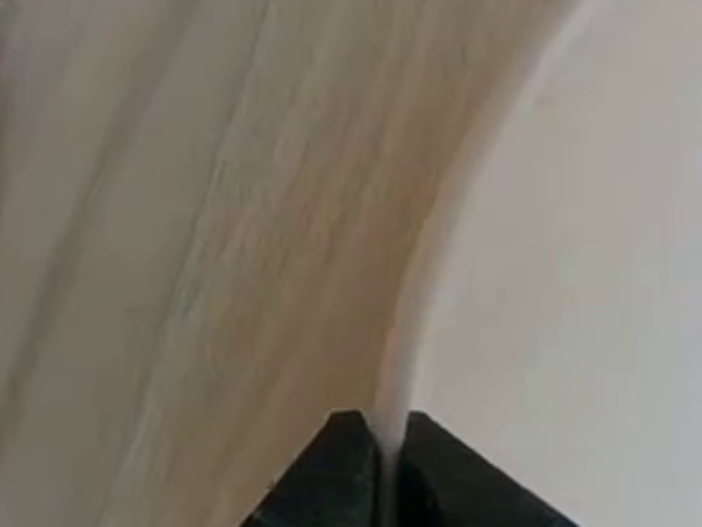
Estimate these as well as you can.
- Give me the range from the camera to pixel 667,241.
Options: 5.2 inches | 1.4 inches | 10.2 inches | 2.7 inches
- 5.2 inches
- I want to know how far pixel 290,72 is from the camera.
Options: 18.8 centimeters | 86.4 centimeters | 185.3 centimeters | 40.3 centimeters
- 18.8 centimeters
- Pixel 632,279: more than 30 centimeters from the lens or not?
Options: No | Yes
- No
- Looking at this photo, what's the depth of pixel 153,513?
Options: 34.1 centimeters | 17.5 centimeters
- 17.5 centimeters
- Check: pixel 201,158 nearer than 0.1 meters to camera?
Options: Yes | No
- No
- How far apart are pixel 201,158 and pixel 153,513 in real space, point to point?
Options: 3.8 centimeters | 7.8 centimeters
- 7.8 centimeters
